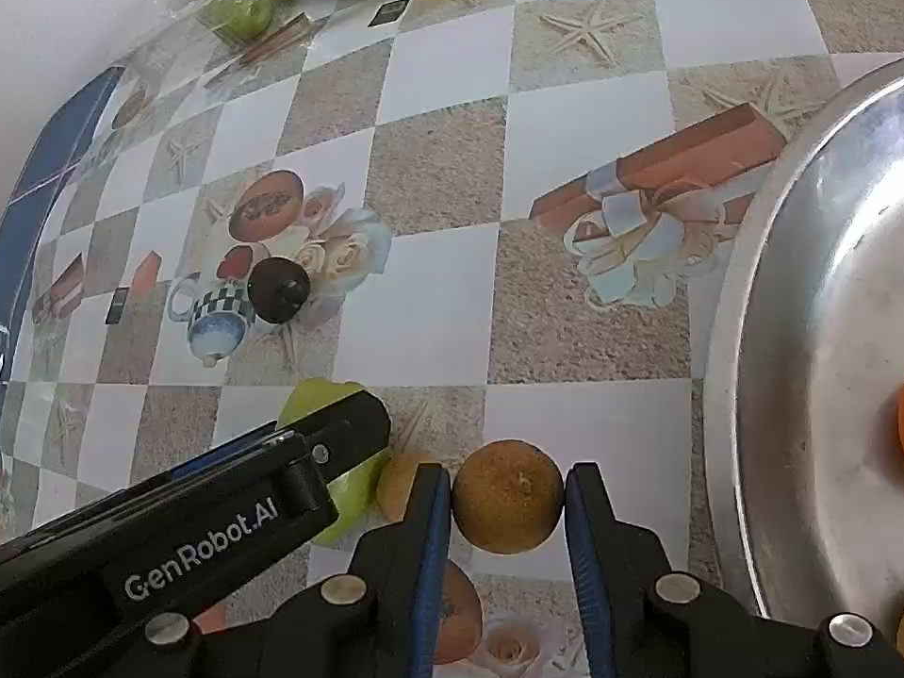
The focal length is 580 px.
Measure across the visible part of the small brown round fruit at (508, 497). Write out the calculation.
Actual size ≈ 2.5 cm
Opposite edges: (508, 439), (508, 553)
Size in pixels = 553 - 439 = 114 px
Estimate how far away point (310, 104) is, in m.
0.281
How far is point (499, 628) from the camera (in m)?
0.160
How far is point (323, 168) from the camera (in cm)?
25.9
